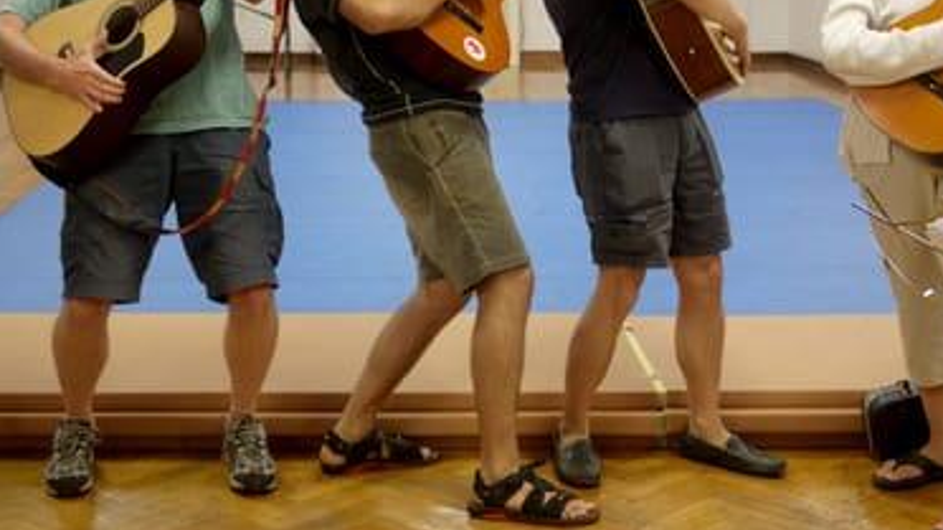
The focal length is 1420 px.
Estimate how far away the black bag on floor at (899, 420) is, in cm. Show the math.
Edges: (895, 381), (895, 458)
True span ≈ 18.4 cm
Span in pixels = 458 − 381 = 77 px
Depth = focal length × true span / span in pixels = 1420 × 18.4 / 77 = 339.3 cm
